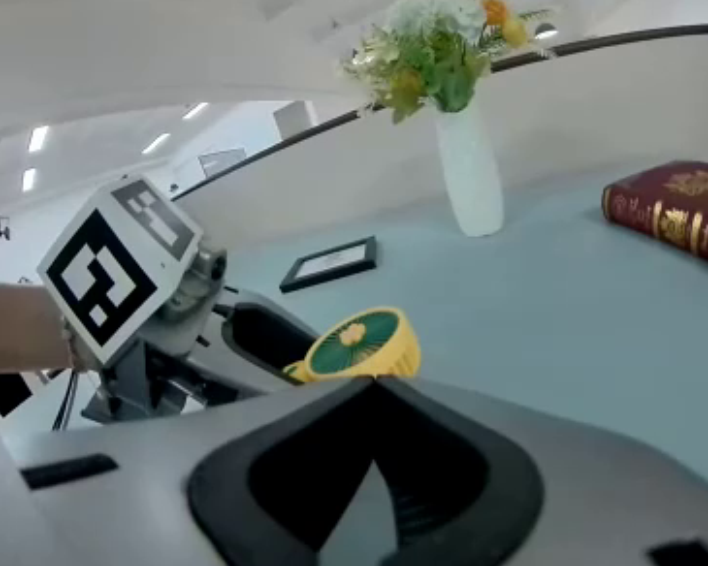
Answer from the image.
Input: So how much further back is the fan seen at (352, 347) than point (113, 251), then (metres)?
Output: about 0.072 m
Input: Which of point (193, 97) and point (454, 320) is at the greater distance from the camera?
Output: point (193, 97)
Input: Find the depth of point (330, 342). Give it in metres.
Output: about 0.210 m
